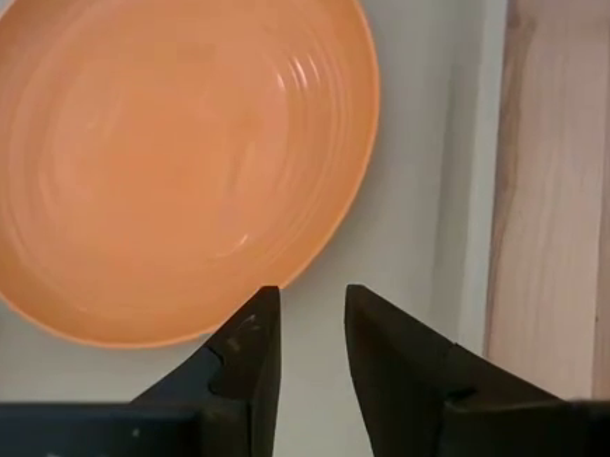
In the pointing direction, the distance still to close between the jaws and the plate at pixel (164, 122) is 18.4 centimeters.
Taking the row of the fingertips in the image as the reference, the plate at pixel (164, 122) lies above it.
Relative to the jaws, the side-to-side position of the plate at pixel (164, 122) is 7.5 centimeters left.
